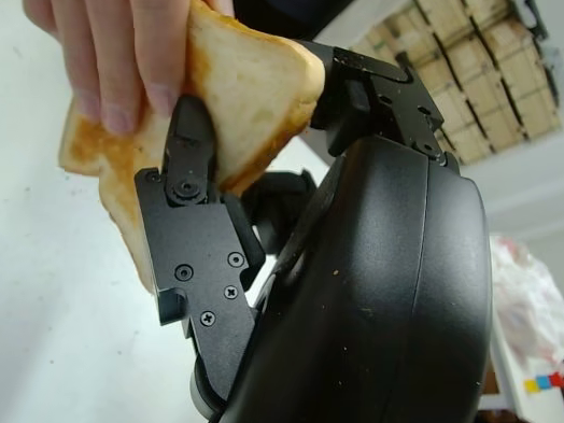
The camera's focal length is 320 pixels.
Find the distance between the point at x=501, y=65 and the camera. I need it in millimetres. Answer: 2468 mm
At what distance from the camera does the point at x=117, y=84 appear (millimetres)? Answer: 105 mm
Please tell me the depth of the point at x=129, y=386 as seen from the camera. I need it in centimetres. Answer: 21.2 cm
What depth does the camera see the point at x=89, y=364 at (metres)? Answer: 0.199 m
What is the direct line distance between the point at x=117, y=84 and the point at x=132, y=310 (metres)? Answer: 0.181 m
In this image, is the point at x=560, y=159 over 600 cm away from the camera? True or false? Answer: false
